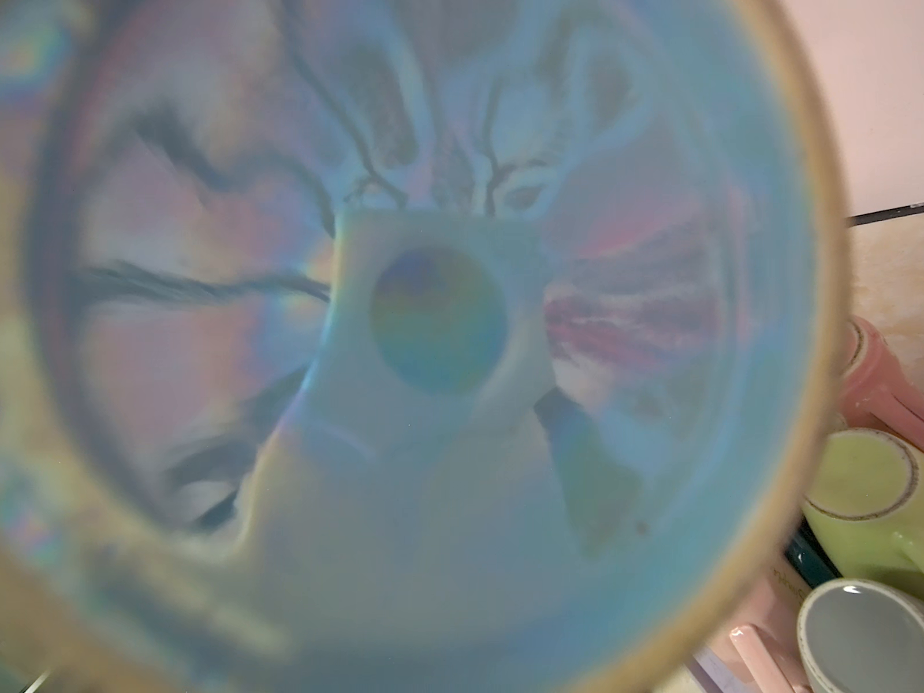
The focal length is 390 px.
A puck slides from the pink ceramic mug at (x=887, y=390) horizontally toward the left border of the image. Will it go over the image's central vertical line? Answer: yes
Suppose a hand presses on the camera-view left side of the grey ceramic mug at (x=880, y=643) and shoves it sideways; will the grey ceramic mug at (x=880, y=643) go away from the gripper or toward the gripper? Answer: away from the gripper
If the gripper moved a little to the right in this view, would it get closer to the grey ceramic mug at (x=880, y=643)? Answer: yes
